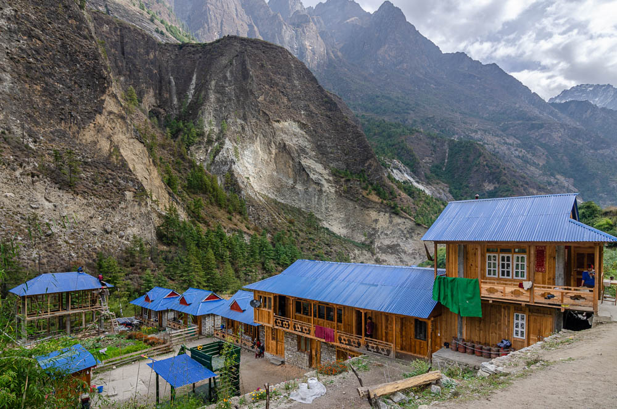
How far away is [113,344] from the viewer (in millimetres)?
22125

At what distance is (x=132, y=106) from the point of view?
5150 centimetres

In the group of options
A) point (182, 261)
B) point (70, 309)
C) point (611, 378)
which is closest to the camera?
point (611, 378)

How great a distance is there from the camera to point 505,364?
946 centimetres

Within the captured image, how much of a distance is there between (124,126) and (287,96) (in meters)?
35.0

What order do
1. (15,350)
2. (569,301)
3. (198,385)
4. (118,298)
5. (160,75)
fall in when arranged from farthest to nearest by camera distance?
(160,75) → (118,298) → (198,385) → (569,301) → (15,350)

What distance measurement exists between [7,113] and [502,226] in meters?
38.7

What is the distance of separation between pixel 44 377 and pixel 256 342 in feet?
53.1

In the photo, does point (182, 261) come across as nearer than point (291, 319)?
No

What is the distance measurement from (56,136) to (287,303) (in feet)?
93.9

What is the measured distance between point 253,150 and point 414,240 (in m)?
32.0

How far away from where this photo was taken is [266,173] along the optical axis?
191 feet

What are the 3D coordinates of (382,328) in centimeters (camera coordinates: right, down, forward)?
(355, 594, 1586)

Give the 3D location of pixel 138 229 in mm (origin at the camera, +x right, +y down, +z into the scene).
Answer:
(-17736, 2607, 34656)

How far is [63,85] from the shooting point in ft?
111

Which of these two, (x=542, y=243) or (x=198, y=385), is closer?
(x=542, y=243)

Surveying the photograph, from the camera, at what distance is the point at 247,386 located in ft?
52.3

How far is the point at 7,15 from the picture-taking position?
31.2 meters

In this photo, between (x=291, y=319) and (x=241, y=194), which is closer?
(x=291, y=319)

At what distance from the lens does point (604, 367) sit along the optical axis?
26.2ft

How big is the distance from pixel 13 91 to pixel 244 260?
27400 mm

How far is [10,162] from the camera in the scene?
27656mm

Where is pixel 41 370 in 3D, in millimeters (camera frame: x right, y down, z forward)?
(-4693, 2907, 5828)
